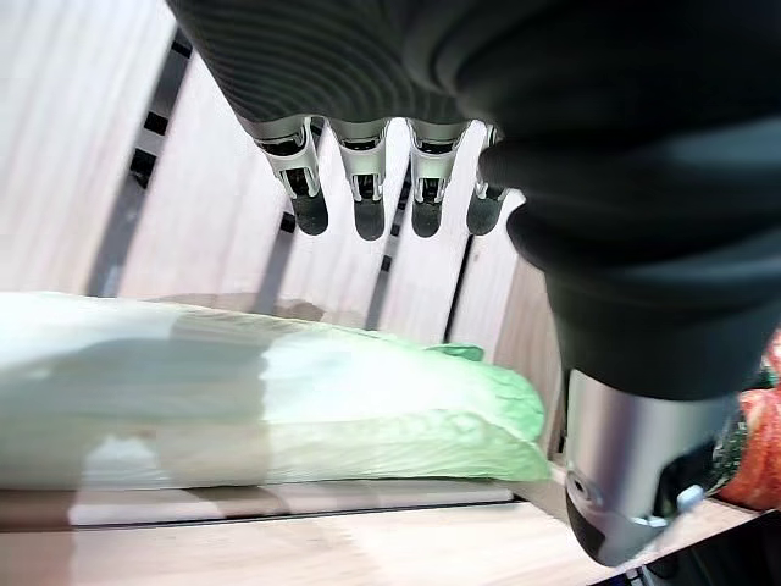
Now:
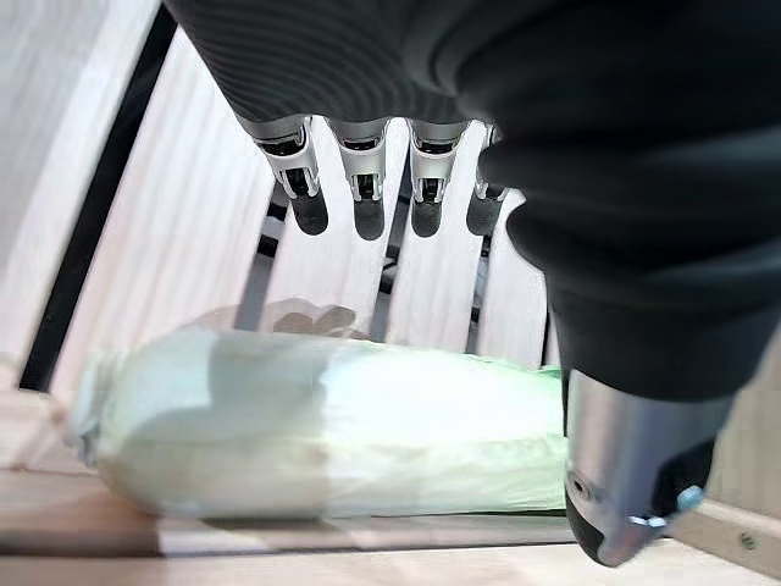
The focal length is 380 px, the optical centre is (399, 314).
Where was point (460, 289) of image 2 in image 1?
[368, 257]
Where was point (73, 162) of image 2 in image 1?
out of view
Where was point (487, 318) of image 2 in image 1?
[394, 286]
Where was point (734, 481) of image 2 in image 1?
hidden
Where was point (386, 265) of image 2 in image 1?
[285, 225]
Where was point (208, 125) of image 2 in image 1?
[68, 44]
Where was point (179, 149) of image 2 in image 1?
[31, 71]
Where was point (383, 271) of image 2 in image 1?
[282, 232]
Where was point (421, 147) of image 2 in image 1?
on the gripper
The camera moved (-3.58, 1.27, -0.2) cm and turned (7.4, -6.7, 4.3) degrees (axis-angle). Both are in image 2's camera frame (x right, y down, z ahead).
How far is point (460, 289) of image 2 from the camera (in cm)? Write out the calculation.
In image 1: (368, 257)
Lens distortion: small
Without the rotation = (368, 257) rotated by (-7.4, 6.7, -4.3) degrees = (410, 307)
Shift in x = 410 − 460 = -50 px
Pixels from centre = 410 − 399 = 11 px
Depth = (focal length × move right − pixels from centre × move ahead) / shift = (380 × (-3.58) − 11 × (-0.2)) / (-50) = (-1360.4 − (-2.2)) / (-50) = -1358.2 / (-50) = 27.2 cm
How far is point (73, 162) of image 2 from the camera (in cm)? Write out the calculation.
In image 1: out of view, so can't triangulate
Depth by eye ≈ 18.1 cm
